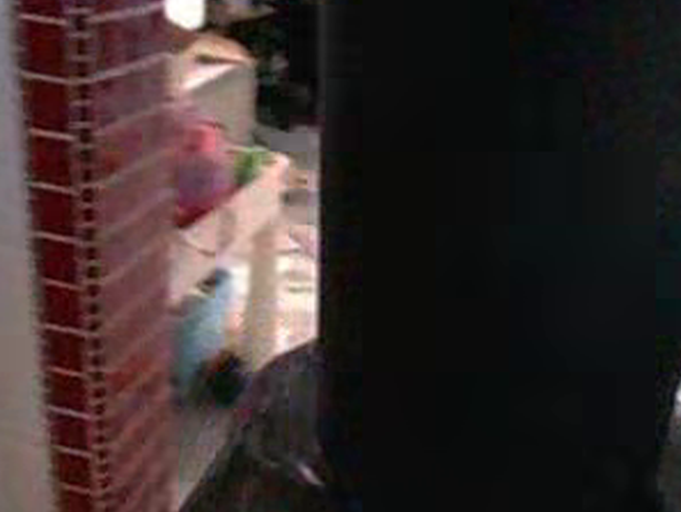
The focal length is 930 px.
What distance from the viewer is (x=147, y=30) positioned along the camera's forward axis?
0.917 metres

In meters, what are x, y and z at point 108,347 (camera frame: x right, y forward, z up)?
(-0.233, 0.943, -0.094)

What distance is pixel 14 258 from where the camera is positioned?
3.014 feet

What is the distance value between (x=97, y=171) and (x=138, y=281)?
0.160 metres

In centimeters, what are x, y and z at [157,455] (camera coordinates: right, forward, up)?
(-22.0, 111.1, -24.1)

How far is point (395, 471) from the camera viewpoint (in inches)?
2.54

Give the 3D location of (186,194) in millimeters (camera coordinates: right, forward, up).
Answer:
(-195, 1204, 77)

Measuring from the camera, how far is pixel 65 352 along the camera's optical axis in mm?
928

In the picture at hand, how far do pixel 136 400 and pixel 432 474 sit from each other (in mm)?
999

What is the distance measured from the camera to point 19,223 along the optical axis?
2.960 feet

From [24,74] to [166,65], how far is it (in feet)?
0.555

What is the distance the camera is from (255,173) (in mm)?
1385

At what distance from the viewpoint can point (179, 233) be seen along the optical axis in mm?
1162

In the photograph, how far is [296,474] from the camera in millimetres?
67

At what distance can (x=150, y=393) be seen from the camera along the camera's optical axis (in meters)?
1.057
